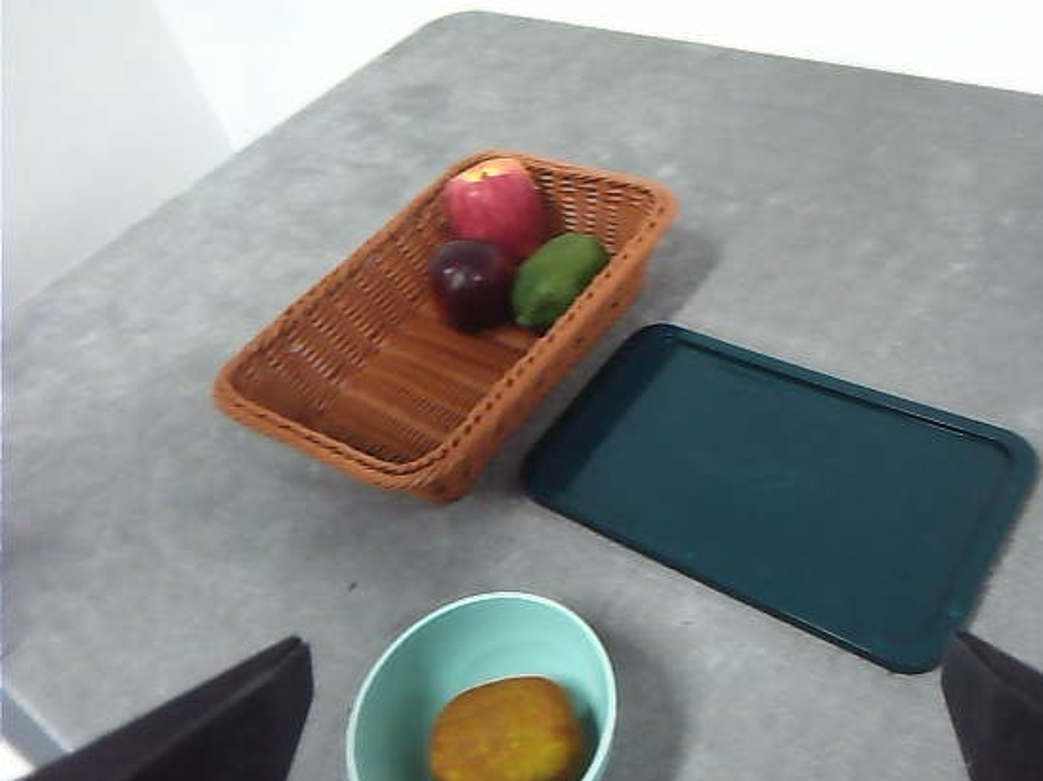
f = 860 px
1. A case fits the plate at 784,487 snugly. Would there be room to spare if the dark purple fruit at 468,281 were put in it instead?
Yes.
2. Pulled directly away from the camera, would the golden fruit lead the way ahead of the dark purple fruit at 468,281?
No.
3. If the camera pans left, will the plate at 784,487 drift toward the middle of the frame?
No.
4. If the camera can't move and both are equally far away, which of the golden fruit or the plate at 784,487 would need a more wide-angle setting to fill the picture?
The plate.
